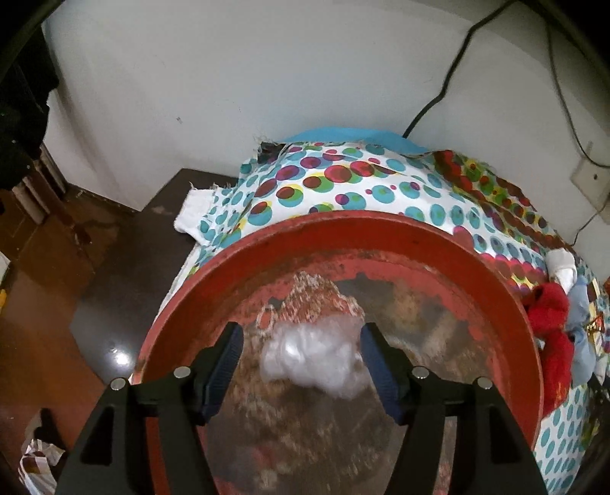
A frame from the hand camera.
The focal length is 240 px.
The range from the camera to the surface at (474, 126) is 204 mm.
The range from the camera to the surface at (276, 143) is 297 mm.
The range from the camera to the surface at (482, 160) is 232 mm.
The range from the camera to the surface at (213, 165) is 475 mm.
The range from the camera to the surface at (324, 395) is 144 mm.
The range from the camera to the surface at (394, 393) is 68 mm.
